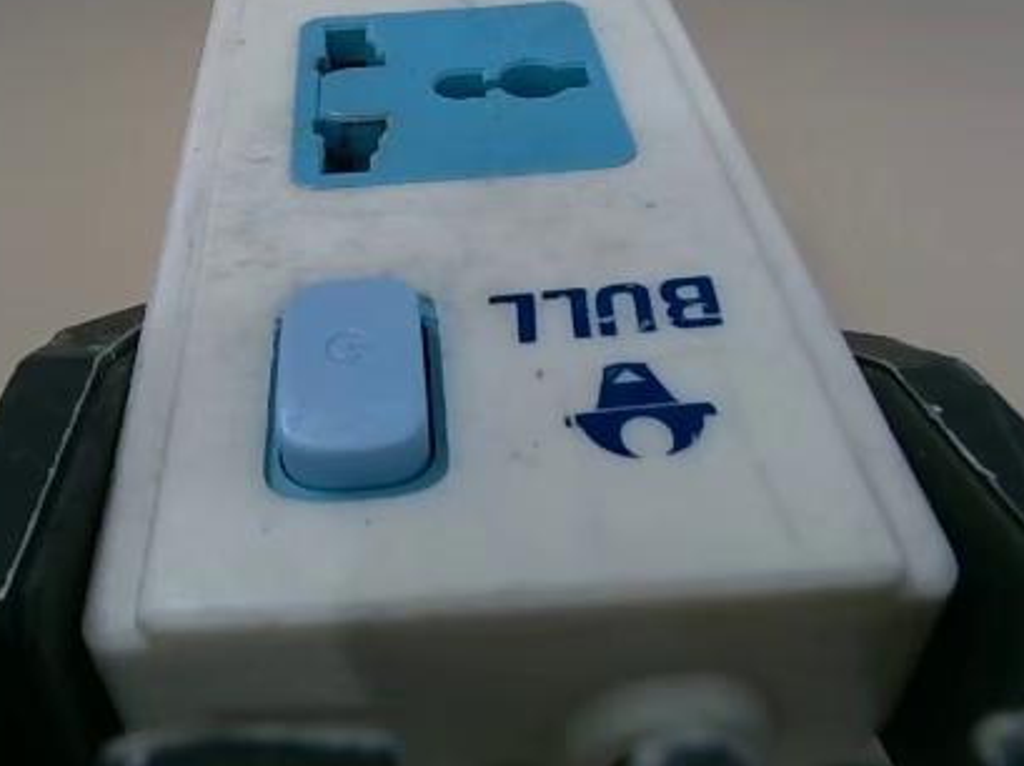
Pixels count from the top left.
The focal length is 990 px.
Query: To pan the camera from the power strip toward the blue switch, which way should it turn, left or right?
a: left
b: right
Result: a
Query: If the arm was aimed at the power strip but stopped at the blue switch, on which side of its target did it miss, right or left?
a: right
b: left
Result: b
